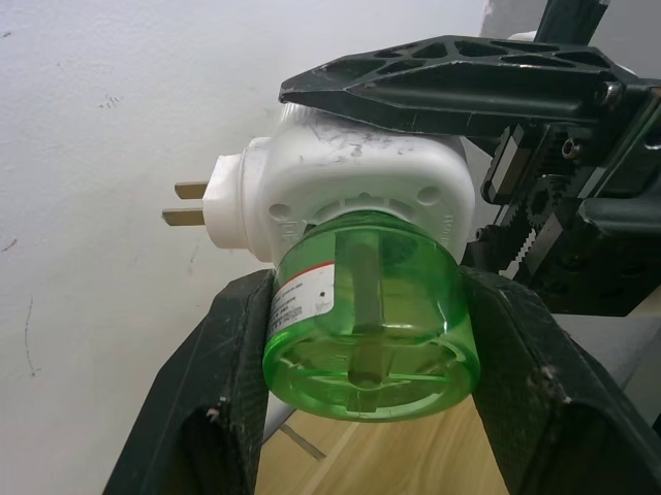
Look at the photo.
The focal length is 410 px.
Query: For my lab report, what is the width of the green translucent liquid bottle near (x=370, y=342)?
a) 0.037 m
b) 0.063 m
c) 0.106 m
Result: a
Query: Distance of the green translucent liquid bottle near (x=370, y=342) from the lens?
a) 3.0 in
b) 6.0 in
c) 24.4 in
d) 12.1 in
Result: a
